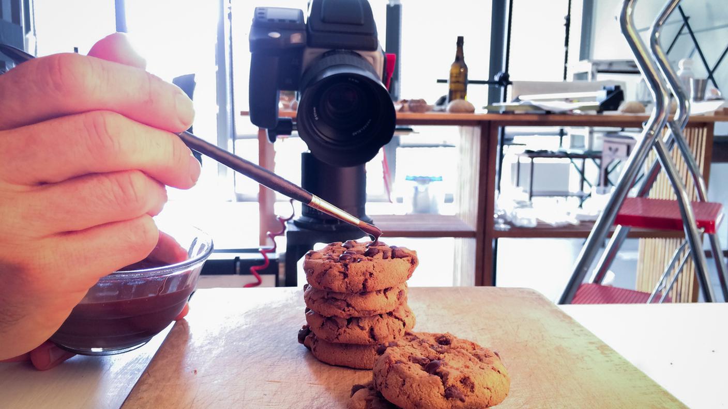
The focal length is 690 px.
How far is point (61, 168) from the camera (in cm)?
29.4
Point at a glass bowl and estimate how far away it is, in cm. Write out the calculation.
Location: (137, 298)
Opposite edges: (67, 350), (210, 238)
Apparent size = sqrt((210 - 67)^2 + (350 - 238)^2) = 182 px
Real size ≈ 10.1 cm
Distance from the camera = focal length * real size / apparent size = 690 * 10.1 / 182 = 38.3 cm
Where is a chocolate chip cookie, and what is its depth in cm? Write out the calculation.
Location: (359, 266)
Opposite edges: (303, 269), (417, 262)
Apparent size = sqrt((417 - 303)^2 + (269 - 262)^2) = 114 px
Real size ≈ 7.0 cm
Distance from the camera = focal length * real size / apparent size = 690 * 7.0 / 114 = 42.4 cm
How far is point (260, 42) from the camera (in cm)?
60.3
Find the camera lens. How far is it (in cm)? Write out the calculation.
Location: (344, 110)
Opposite edges: (335, 50), (353, 165)
Apparent size = sqrt((353 - 335)^2 + (165 - 50)^2) = 116 px
Real size ≈ 9.3 cm
Distance from the camera = focal length * real size / apparent size = 690 * 9.3 / 116 = 55.3 cm
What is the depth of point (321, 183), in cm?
66.3
